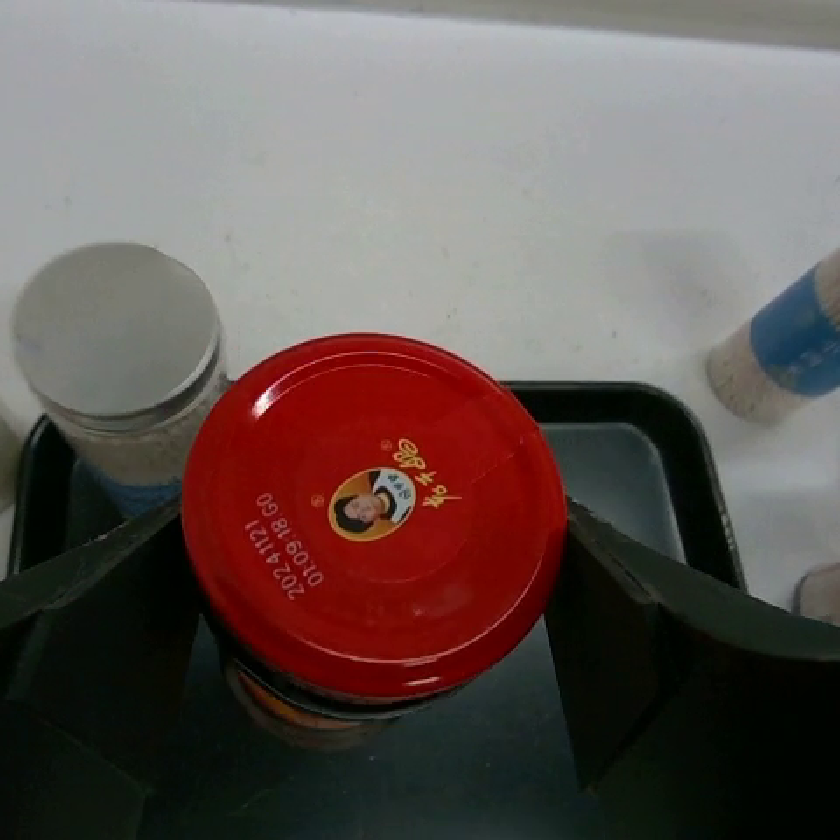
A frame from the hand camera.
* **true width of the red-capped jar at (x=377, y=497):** 6.4 cm
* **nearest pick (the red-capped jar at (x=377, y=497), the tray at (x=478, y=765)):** the red-capped jar
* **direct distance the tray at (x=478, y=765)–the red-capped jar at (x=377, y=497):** 24.2 cm
